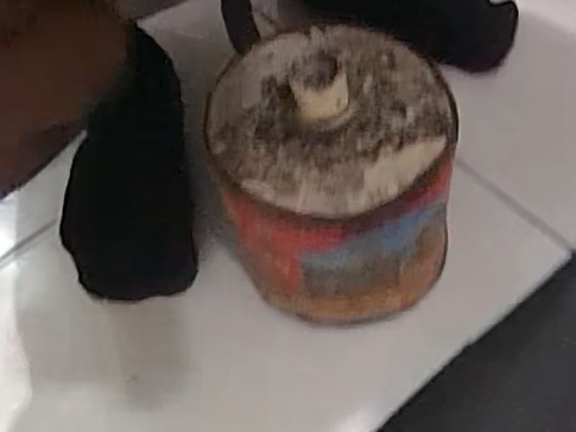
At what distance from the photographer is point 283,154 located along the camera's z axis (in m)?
0.386

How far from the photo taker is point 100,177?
1.818 feet

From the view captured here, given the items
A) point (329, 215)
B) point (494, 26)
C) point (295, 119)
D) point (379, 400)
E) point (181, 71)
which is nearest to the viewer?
point (329, 215)

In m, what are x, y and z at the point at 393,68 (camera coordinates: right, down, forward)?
(0.063, -0.088, 0.416)

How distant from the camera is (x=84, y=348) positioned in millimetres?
502

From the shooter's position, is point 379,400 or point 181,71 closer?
point 379,400

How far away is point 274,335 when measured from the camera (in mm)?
488

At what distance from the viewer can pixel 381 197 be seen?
0.369 meters

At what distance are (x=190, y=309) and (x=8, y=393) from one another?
0.135 metres

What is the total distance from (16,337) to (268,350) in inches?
7.27

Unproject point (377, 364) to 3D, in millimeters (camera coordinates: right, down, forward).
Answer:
(60, 100, 468)

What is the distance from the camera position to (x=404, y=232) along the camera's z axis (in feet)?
1.273

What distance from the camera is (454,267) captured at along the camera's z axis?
502 millimetres

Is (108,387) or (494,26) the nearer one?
(108,387)

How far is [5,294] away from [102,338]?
0.289 ft

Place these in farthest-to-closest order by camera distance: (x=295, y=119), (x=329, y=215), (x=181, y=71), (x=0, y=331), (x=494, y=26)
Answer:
(x=494, y=26)
(x=181, y=71)
(x=0, y=331)
(x=295, y=119)
(x=329, y=215)

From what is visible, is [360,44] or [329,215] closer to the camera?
[329,215]

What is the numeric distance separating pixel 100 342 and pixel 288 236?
0.634 feet

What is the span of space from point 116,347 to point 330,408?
0.524 ft

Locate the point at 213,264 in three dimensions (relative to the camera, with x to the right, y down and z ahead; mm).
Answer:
(-56, 36, 521)

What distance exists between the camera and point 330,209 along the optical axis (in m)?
0.365

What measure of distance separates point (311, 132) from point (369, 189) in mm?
51

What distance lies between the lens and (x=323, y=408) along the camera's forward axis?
45.6 cm
